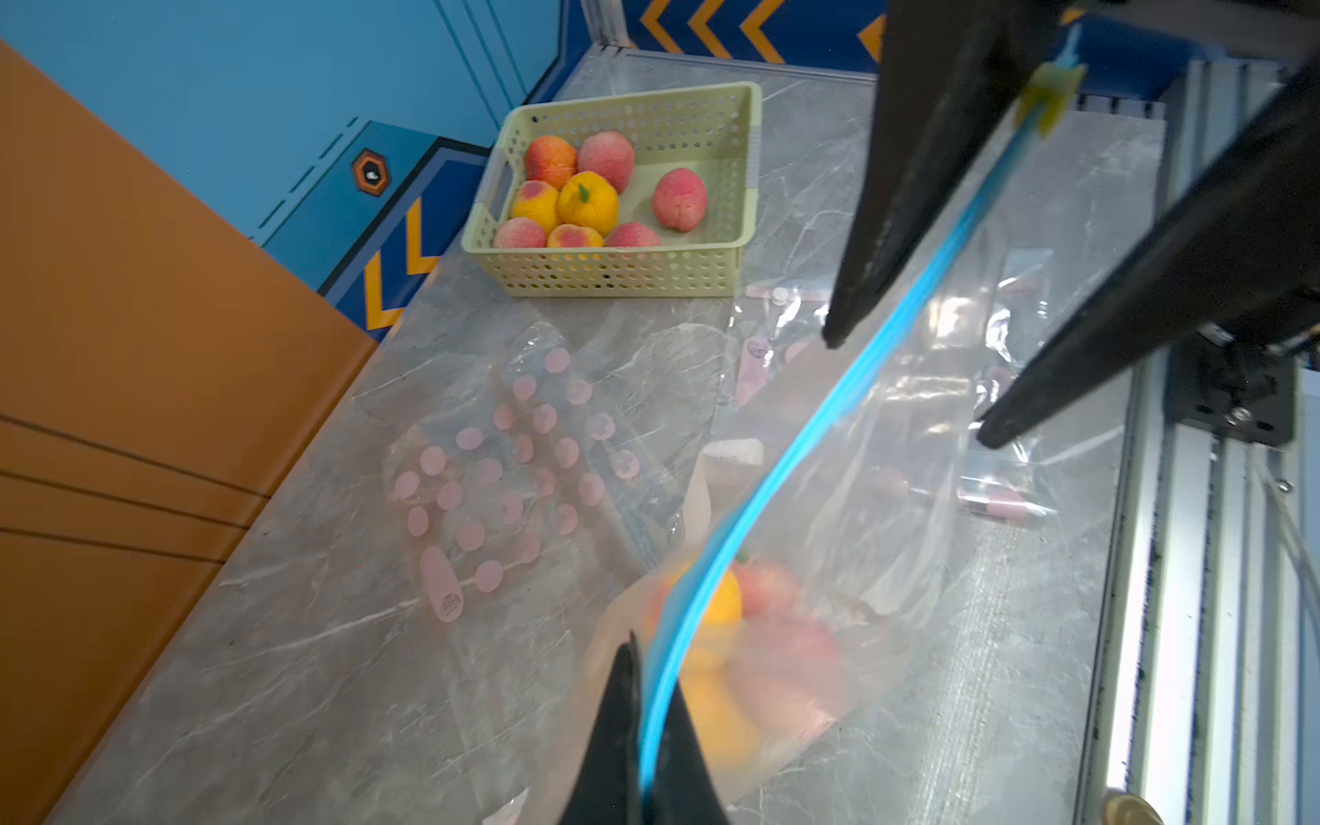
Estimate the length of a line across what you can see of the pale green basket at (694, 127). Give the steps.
Actual span ~ 22.3 cm
Edges: (611, 97), (611, 296)
Apparent span = 296 - 97 = 199 px
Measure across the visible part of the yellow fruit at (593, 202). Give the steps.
Actual span ~ 6.6 cm
Edges: (560, 191), (617, 210)
Apparent span = sqrt((617 - 560)**2 + (210 - 191)**2) = 60 px
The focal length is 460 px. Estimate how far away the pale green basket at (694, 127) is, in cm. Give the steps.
Distance from the camera = focal length * actual span / apparent span = 460 * 22.3 / 199 = 51.5 cm
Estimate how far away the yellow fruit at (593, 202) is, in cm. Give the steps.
Distance from the camera = focal length * actual span / apparent span = 460 * 6.6 / 60 = 50.6 cm
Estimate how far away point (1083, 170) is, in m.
0.466
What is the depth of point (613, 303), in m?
0.513
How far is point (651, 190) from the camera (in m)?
0.563
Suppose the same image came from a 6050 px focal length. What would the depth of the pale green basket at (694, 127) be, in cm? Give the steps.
Distance from the camera = focal length * actual span / apparent span = 6050 * 22.3 / 199 = 678.0 cm
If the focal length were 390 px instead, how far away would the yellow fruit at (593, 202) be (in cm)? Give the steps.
Distance from the camera = focal length * actual span / apparent span = 390 * 6.6 / 60 = 42.9 cm
